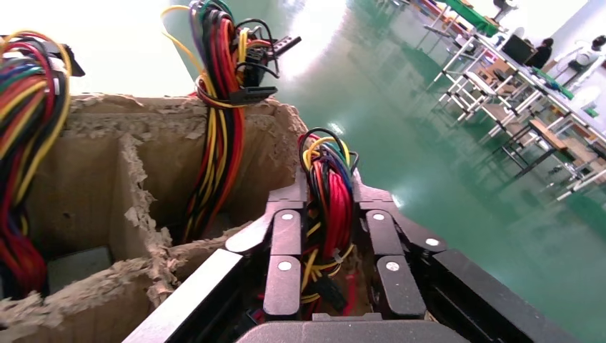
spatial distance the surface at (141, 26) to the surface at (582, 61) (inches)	282.8
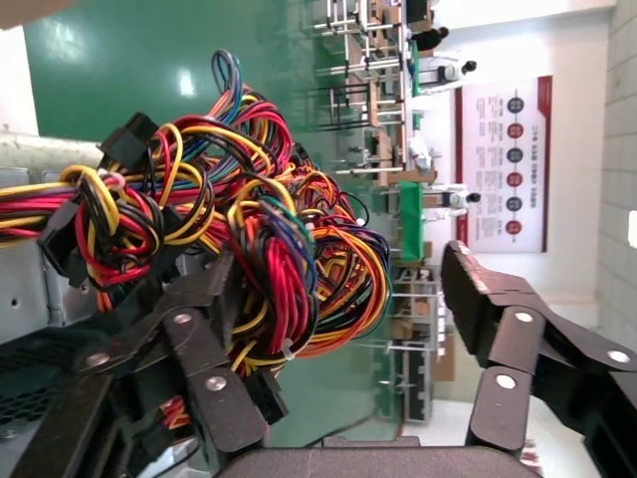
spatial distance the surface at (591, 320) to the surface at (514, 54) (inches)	194.3
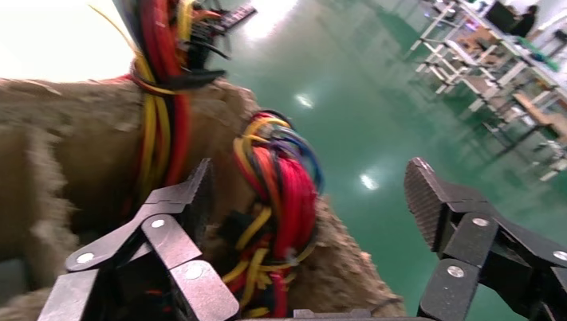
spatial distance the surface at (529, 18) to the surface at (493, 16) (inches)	140.4
